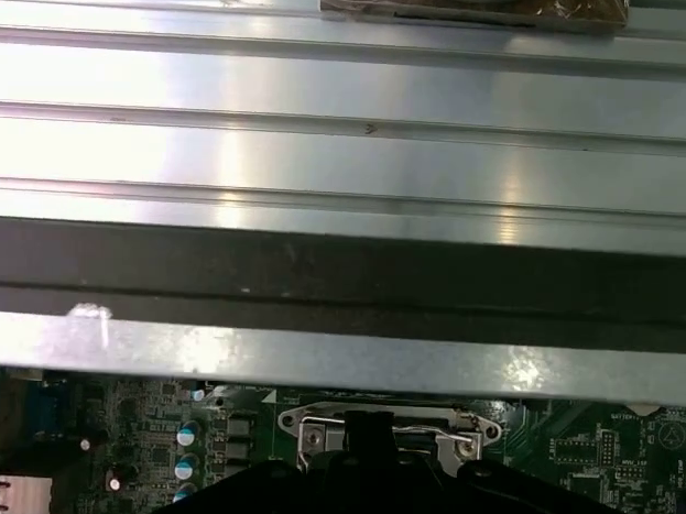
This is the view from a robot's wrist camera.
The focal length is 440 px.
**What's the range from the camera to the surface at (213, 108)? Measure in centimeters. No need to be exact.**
23 centimeters

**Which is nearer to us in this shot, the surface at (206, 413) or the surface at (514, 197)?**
The surface at (206, 413)

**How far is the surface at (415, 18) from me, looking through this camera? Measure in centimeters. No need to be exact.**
23 centimeters

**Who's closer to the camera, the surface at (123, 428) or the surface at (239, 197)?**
The surface at (123, 428)

